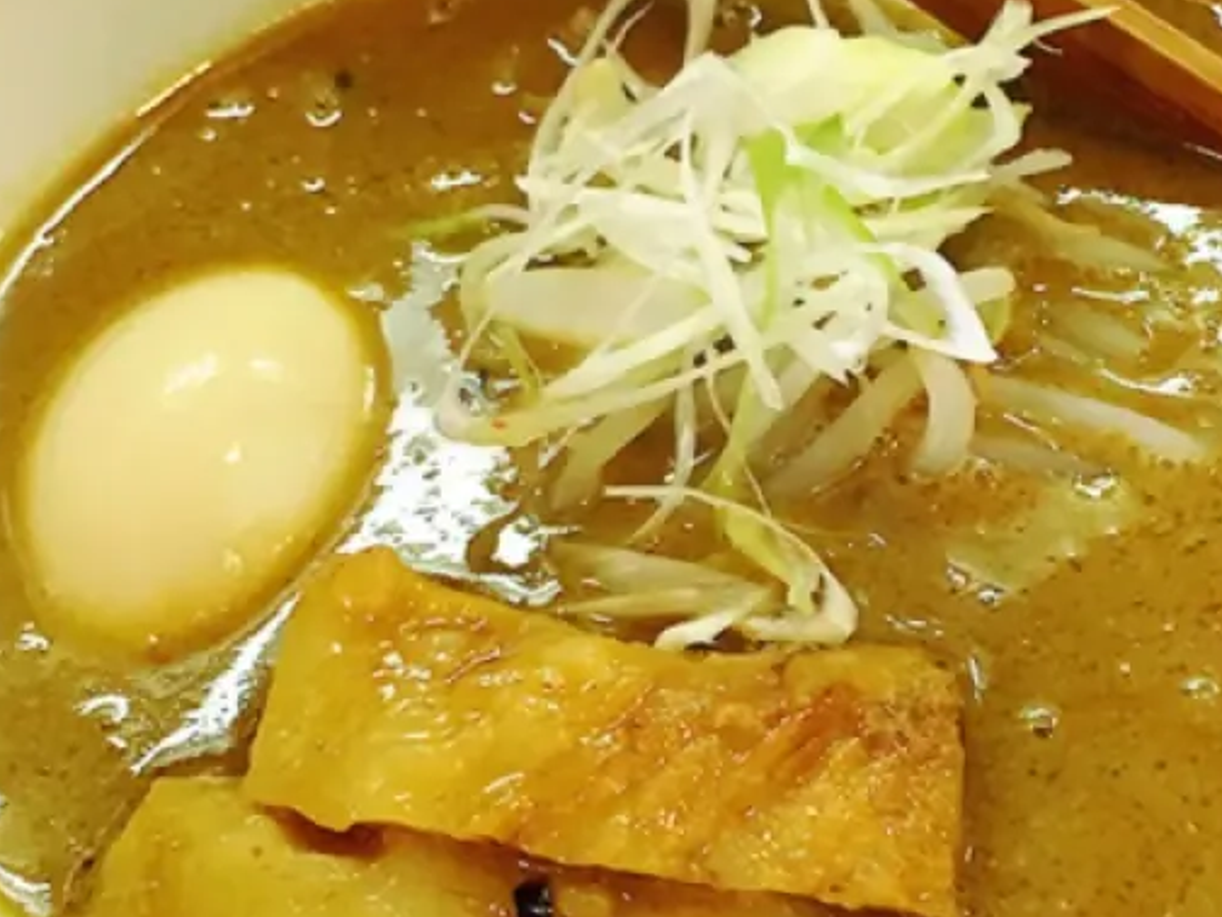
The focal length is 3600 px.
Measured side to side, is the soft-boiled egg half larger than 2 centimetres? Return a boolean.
true
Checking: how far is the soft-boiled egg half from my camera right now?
35.3 centimetres
